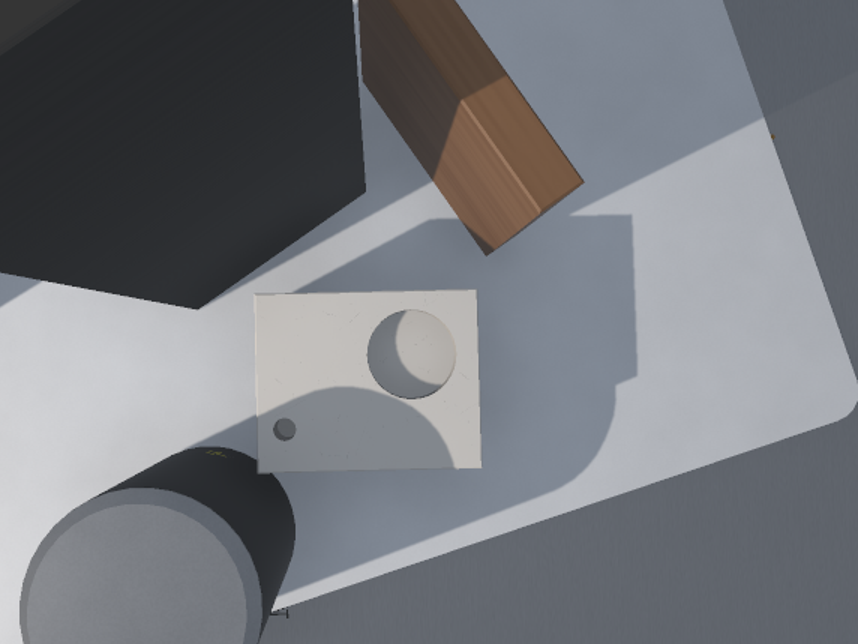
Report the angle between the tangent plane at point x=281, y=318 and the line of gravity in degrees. about 90°
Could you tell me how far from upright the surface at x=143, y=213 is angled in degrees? about 0°
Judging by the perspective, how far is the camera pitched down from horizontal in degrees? about 86°
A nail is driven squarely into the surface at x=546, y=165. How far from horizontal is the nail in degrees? about 90°
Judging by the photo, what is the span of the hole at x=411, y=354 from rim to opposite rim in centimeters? about 3 centimetres
